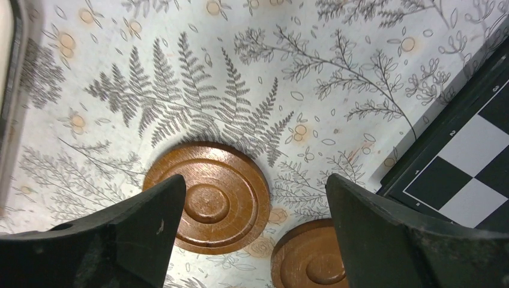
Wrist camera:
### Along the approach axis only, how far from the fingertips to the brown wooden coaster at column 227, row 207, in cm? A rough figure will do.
2

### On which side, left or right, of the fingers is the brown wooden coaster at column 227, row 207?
left

